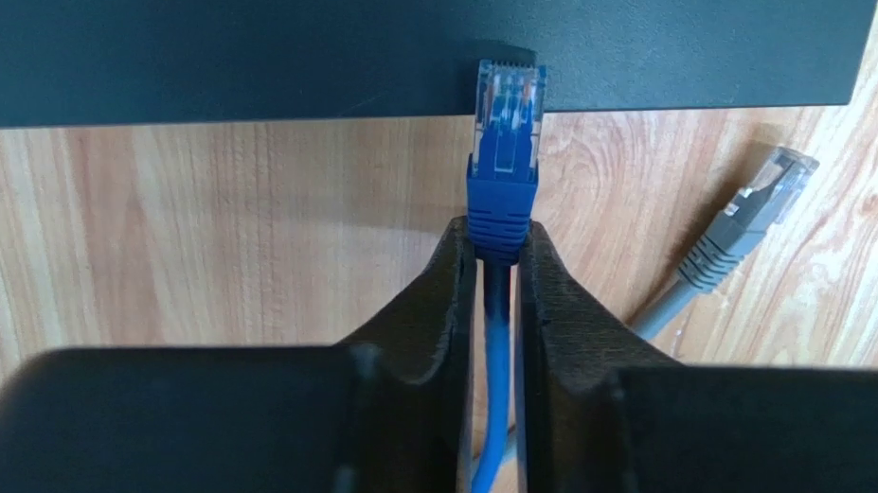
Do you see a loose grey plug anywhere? Yes.
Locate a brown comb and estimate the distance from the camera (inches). I don't see a brown comb.
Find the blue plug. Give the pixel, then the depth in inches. (x=508, y=136), 4.2 inches
